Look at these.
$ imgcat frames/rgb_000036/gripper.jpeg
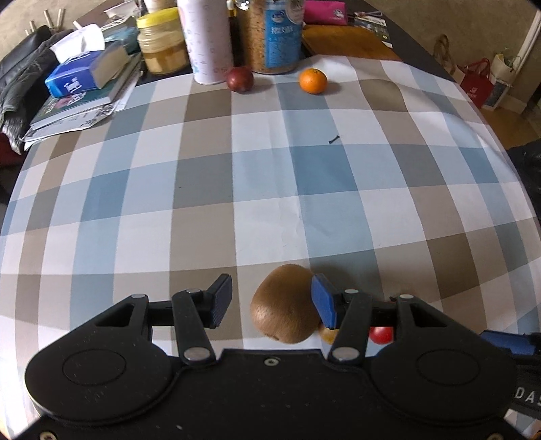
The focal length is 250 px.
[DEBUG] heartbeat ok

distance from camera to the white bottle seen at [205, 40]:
26.9 centimeters
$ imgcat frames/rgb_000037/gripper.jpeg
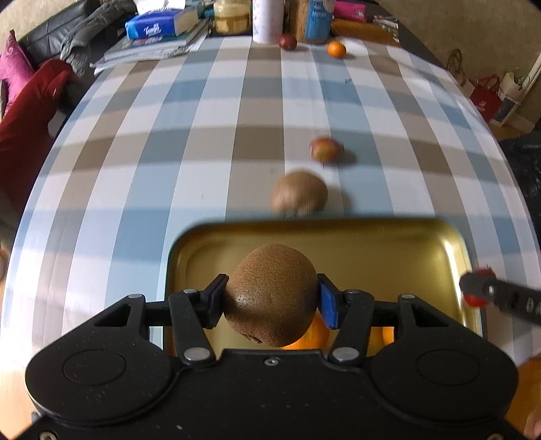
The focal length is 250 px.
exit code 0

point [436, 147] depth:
33.2 centimeters
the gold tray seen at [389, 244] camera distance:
25.6 centimeters
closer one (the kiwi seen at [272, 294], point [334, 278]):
The kiwi seen at [272, 294]
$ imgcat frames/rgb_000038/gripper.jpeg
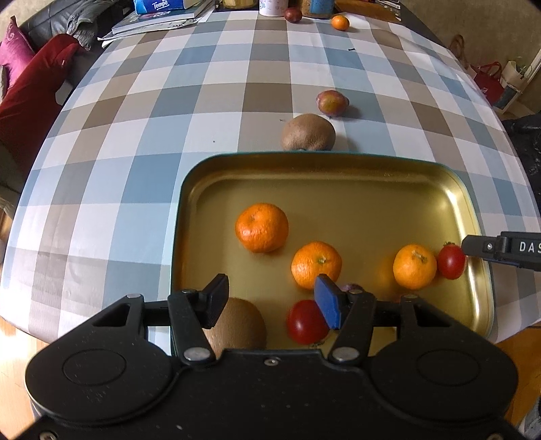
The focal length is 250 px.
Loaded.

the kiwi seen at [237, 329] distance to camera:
16.4 centimeters
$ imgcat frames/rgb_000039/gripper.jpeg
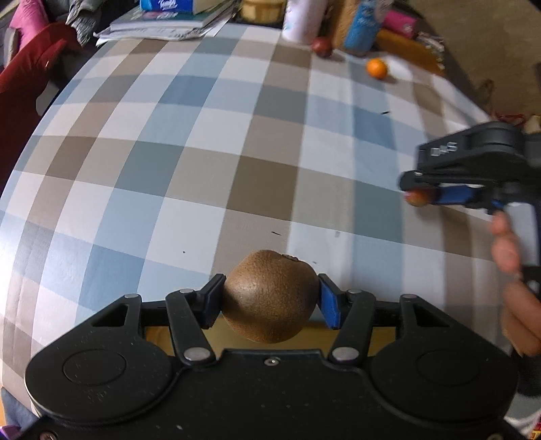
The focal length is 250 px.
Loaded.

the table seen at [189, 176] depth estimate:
25.1 centimeters
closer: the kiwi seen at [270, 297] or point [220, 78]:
The kiwi seen at [270, 297]
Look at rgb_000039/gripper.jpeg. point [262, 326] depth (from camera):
11.8 centimeters
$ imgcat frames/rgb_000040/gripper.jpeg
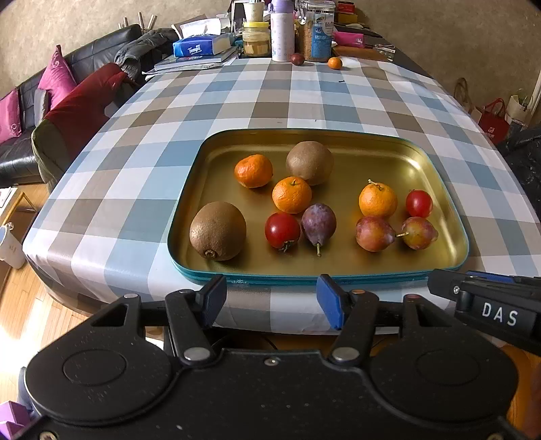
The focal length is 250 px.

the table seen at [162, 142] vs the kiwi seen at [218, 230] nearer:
The kiwi
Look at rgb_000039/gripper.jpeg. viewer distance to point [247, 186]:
25.5 centimeters
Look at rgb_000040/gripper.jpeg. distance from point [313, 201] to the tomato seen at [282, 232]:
7.5 centimeters
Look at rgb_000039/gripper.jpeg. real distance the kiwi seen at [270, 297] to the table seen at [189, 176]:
17.8 centimeters
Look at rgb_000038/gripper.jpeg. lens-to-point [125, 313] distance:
8.2 centimeters
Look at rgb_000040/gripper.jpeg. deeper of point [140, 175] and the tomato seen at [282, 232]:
Point [140, 175]
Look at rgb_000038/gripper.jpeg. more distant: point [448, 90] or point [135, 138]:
Point [448, 90]
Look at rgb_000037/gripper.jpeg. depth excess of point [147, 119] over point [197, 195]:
5.8 centimeters
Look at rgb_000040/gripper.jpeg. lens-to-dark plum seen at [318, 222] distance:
23.8 centimeters
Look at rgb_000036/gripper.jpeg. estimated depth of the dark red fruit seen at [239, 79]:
30.2 centimeters
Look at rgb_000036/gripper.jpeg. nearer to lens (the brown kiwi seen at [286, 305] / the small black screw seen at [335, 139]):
The brown kiwi
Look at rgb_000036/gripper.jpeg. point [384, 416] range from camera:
3.7 centimeters
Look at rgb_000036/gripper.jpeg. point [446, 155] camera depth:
28.2 centimeters
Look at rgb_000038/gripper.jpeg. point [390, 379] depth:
4.7 centimeters
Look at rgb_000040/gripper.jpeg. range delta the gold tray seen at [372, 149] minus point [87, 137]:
-14.5 centimeters
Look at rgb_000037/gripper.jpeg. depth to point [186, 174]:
29.2 centimeters
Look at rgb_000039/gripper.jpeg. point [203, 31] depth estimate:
36.0 centimeters
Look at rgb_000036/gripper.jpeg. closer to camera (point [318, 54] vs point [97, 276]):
Point [97, 276]
